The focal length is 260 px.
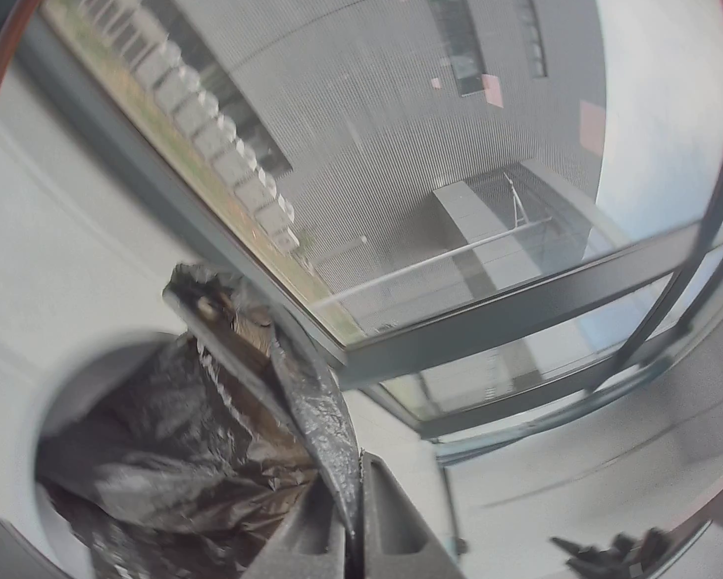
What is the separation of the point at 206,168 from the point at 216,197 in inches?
2.82

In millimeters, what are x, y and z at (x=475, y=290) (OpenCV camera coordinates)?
(406, -4, 882)

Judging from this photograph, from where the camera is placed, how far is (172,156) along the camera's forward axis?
1.441 feet

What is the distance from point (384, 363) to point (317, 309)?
1.074 feet

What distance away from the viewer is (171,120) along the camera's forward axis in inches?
15.53

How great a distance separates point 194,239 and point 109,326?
0.277 meters

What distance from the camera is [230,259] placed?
0.573m

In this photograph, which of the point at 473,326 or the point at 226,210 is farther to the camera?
the point at 473,326

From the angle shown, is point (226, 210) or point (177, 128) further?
point (226, 210)

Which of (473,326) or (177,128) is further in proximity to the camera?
(473,326)

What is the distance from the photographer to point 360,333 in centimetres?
97.1

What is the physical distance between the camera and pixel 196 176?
0.485 metres

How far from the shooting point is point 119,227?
34.7cm

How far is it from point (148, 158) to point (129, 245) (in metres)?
0.189

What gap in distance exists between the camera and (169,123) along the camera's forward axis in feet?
1.298

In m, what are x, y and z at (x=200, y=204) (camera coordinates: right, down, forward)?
(-0.361, -0.202, 0.515)

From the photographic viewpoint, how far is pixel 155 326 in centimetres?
36.3

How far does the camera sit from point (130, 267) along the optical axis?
0.352m

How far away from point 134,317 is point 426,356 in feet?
2.786

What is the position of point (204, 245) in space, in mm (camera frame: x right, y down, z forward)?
(-352, -107, 523)

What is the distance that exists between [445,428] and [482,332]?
1.556 metres
